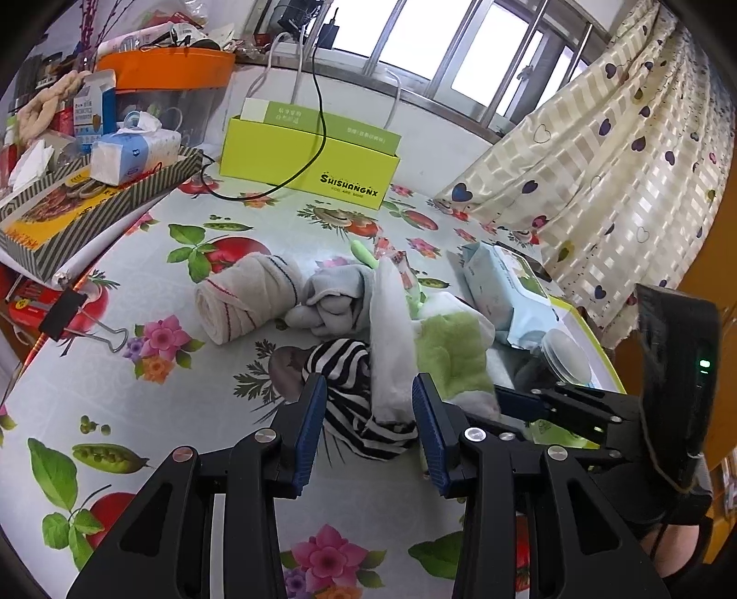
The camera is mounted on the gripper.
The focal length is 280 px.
<question>Give the depth of the surface at (575, 232) relative to the camera. Answer in cm. Number only.</question>
<answer>62.8</answer>
<question>What's the distance to the surface at (578, 412) from the camera position in cm? Number only.</question>
<answer>13.4</answer>
<question>which of the surface at (598, 264) and the surface at (142, 386) does the camera see from farther away</question>
<answer>surface at (598, 264)</answer>
<question>Depth ordering question: the surface at (598, 199) in front of the surface at (229, 452) relative to the camera? (Y/N)</question>
<answer>N</answer>
